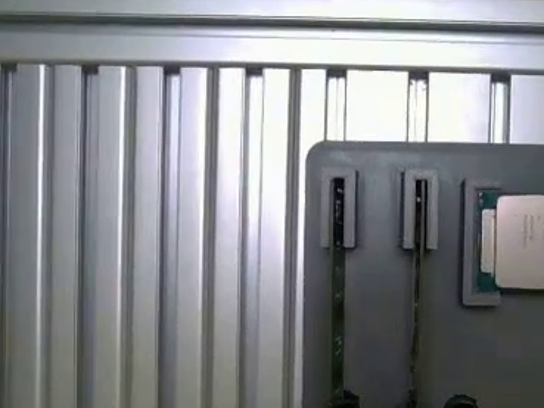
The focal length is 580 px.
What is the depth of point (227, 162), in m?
0.280
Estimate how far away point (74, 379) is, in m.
0.280
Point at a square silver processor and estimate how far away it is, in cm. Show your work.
Location: (537, 240)
Endpoints: (537, 195), (537, 289)
Apparent span = 289 - 195 = 94 px
Actual span ≈ 4.2 cm
Depth = focal length × actual span / apparent span = 580 × 4.2 / 94 = 25.9 cm
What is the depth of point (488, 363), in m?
0.273
